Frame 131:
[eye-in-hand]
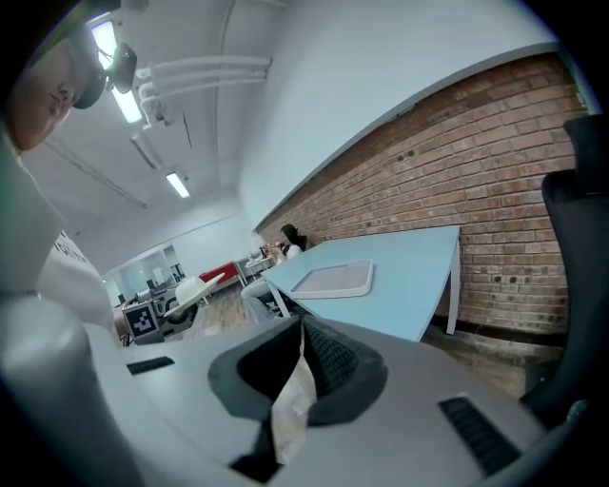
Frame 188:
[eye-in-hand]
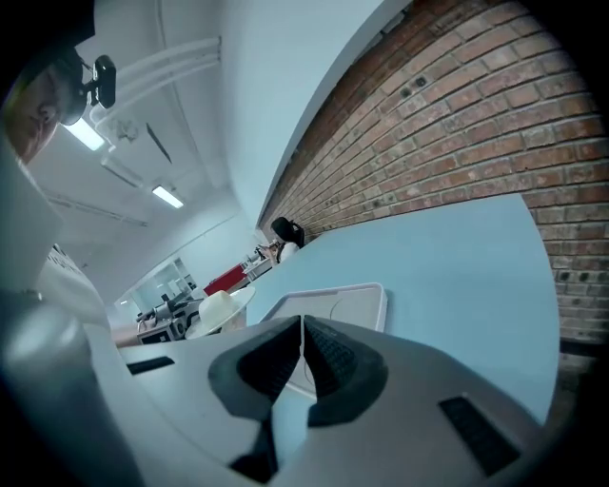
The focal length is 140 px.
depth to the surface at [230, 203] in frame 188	3828 mm
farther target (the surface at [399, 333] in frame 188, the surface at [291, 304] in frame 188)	the surface at [291, 304] in frame 188
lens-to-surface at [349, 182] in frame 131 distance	1042 mm
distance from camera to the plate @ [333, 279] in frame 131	561 mm
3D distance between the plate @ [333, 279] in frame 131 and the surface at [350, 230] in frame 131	767 mm
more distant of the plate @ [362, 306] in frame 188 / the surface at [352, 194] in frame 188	the surface at [352, 194] in frame 188
